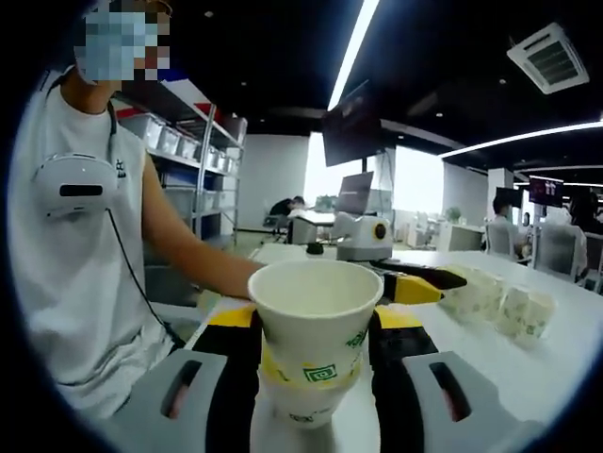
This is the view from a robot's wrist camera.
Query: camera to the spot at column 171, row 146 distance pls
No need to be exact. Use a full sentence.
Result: The range from the camera to the spot at column 171, row 146 is 1.4 m.
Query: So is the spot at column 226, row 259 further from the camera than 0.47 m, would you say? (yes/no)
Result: No
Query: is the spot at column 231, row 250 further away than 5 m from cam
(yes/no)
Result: No
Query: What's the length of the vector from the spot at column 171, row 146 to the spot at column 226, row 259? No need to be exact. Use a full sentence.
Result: The spot at column 171, row 146 and the spot at column 226, row 259 are 1.7 m apart.
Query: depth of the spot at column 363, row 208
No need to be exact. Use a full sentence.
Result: In this image, the depth of the spot at column 363, row 208 is roughly 0.9 m.
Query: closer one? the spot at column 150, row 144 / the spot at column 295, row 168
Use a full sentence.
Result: Of the spot at column 150, row 144 and the spot at column 295, row 168, the one in front from the camera's view is the spot at column 150, row 144.
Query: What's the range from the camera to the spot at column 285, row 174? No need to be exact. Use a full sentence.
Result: From the viewpoint of this photo, the spot at column 285, row 174 is 4.8 m away.
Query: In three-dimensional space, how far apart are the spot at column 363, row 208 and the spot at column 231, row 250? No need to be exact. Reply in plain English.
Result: Straight-line distance, the spot at column 363, row 208 to the spot at column 231, row 250: 2.9 m.
